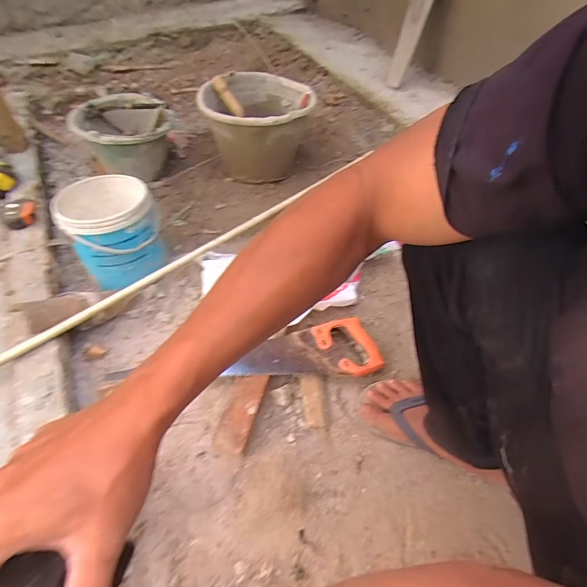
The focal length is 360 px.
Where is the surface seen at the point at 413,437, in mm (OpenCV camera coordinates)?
(188, 226, 561)

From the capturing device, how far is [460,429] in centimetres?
46.1

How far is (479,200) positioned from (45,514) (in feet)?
1.029

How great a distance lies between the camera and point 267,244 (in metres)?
0.281

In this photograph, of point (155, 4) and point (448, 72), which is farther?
point (155, 4)

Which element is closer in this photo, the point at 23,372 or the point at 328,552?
the point at 328,552

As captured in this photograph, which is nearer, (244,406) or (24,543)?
(24,543)

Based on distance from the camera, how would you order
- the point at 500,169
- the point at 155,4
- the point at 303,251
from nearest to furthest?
1. the point at 500,169
2. the point at 303,251
3. the point at 155,4

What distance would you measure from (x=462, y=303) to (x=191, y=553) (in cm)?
47.7

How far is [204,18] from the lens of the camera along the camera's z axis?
5.934 feet

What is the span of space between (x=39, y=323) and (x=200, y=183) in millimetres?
565

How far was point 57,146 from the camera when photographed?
1.080 metres

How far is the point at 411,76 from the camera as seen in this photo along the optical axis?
3.942 feet

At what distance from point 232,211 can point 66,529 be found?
80.5 centimetres

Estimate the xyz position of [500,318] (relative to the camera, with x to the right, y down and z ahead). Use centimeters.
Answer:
(17.2, 2.1, 29.6)

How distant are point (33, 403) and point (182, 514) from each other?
0.928ft

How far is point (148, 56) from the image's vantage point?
5.282 ft

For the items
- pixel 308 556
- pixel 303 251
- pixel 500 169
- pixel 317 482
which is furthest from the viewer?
pixel 317 482

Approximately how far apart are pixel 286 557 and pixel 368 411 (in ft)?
0.789

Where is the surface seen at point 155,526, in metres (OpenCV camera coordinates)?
(-0.193, 0.324, 0.498)

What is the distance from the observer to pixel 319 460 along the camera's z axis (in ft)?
1.857

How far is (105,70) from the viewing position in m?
1.506

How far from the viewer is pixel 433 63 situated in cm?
119.1
